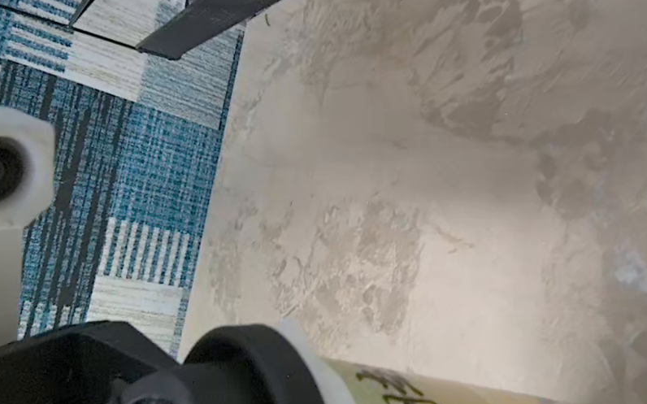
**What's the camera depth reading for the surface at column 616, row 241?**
23.5 centimetres.

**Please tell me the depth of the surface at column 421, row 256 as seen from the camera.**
34.6 centimetres.

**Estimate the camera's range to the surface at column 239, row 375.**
12.4 centimetres.

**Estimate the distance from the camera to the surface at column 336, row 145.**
46.9 centimetres.

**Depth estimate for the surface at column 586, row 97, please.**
26.5 centimetres.

